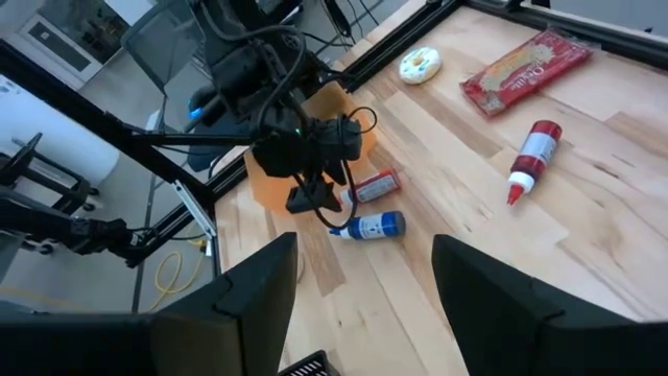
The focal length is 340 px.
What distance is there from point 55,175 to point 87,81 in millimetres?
1571

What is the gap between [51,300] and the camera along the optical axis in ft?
9.842

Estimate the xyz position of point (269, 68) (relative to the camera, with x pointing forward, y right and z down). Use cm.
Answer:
(39.2, -7.5, -14.1)

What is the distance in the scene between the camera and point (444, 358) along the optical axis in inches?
14.74

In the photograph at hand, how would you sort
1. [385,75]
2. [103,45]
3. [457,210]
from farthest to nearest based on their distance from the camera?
[103,45] → [385,75] → [457,210]

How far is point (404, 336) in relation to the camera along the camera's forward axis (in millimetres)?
411

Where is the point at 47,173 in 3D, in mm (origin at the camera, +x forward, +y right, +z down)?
(3348, -2859, -164)

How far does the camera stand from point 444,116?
578mm

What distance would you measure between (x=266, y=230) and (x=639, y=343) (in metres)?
0.645

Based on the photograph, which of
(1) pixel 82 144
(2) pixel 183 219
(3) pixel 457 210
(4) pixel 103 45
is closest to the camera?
(3) pixel 457 210

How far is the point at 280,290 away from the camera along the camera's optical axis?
85 mm

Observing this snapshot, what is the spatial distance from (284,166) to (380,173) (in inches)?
7.73

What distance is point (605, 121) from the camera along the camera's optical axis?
1.393 ft

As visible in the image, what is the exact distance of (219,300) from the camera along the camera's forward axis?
6.4 cm

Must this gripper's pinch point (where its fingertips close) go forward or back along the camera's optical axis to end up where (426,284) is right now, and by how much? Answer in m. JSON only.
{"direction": "forward", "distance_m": 0.323}

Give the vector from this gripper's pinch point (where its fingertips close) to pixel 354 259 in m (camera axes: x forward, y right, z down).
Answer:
(0.405, 0.020, 0.086)

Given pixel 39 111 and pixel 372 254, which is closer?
pixel 372 254

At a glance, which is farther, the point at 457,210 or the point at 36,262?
the point at 36,262

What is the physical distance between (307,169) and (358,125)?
0.310 ft

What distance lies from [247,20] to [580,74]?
0.530m

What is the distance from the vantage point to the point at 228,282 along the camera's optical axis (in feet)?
0.235

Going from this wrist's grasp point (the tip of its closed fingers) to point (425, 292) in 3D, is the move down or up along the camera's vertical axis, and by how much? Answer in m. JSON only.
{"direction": "down", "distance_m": 0.111}

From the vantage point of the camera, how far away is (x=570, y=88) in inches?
18.81

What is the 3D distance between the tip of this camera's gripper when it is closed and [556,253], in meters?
0.358

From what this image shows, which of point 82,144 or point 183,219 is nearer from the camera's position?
point 183,219

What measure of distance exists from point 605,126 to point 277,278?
50.2 cm

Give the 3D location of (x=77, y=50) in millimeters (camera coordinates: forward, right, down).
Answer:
(4118, -3146, -1713)
